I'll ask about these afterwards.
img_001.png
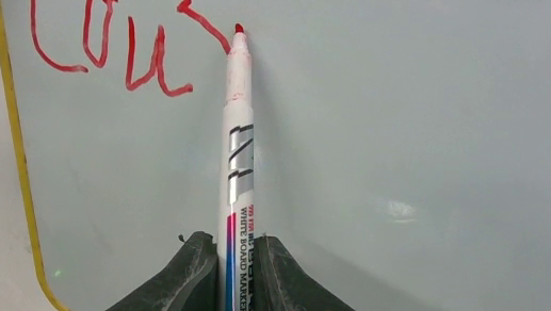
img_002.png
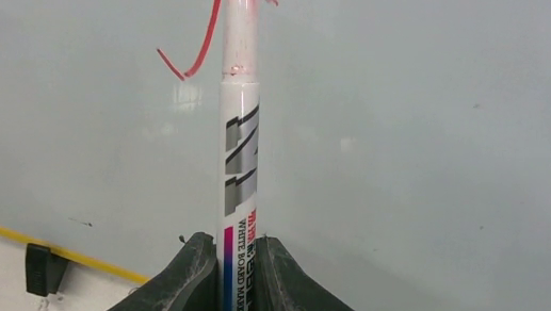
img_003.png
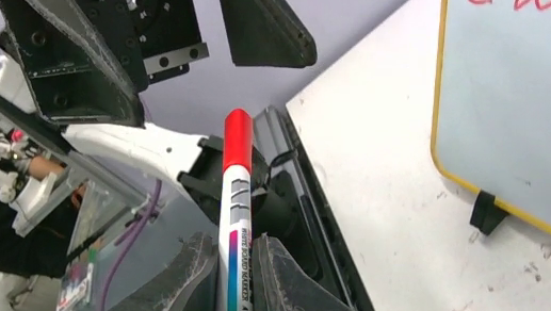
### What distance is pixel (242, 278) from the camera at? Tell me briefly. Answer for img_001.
4.5 inches or so.

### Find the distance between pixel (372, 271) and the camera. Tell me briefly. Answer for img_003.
18.0 inches or so.

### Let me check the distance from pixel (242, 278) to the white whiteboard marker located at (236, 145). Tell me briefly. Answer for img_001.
Just about 1.6 inches.

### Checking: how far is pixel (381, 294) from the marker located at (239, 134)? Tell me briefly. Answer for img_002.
approx 5.2 inches

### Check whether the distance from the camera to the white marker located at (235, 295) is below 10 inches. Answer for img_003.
Yes.

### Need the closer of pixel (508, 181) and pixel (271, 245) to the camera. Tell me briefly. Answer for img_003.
Going with pixel (271, 245).

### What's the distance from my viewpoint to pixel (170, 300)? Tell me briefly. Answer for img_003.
Roughly 3.3 inches from the viewpoint.

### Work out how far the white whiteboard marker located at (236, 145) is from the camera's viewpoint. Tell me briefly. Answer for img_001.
5.4 inches from the camera.

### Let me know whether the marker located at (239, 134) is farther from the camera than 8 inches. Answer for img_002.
No.

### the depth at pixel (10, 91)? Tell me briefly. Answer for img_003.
Its depth is about 20.3 inches.

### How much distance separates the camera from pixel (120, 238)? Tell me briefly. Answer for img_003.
About 34.8 inches.

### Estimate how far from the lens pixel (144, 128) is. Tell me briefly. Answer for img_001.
It's 7.7 inches away.

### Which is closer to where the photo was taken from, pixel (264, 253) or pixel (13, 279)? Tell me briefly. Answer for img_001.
That would be pixel (264, 253).

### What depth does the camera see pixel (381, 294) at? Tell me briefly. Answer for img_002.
Somewhere near 8.4 inches.

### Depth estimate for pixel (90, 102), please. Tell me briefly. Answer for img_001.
Somewhere near 7.9 inches.

